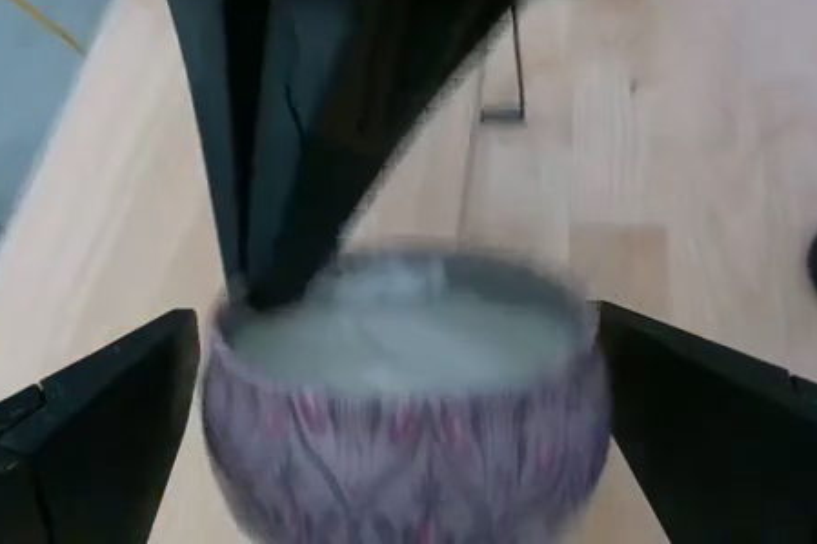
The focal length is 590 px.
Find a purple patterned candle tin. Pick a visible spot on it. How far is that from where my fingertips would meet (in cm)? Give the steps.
Where the fingertips would meet: at (383, 325), depth ≈ 11.0 cm
Purple patterned candle tin: at (406, 399), depth ≈ 8.1 cm
Forward = object depth − fingertip depth = 8.1 − 11.0 = -2.9 cm
Right of the fingertips ≈ 0.1 cm
Down from the fingertips ≈ 0.5 cm
Straight-line distance = √(forward² + right² + down²) = √((-2.9)² + 0.1² + 0.5²) = 2.9 cm
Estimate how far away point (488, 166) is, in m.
0.36
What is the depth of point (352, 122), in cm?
8.9
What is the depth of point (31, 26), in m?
2.26
